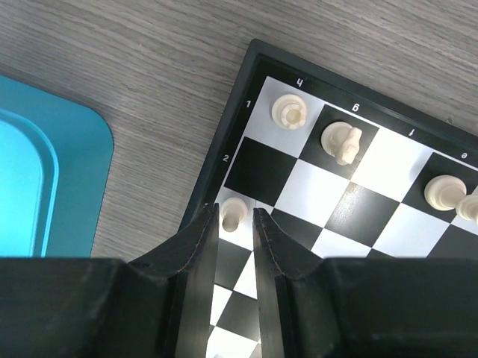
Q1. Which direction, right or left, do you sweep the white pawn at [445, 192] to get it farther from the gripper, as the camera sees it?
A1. right

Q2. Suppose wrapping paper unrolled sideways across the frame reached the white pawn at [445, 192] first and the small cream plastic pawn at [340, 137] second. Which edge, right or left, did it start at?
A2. right

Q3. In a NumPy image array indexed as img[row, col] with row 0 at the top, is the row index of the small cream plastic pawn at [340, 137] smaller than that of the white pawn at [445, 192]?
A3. yes

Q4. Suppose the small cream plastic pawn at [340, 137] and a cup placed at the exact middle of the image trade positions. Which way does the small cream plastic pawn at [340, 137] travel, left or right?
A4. left

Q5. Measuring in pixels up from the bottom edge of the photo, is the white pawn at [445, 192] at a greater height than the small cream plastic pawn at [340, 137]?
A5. no

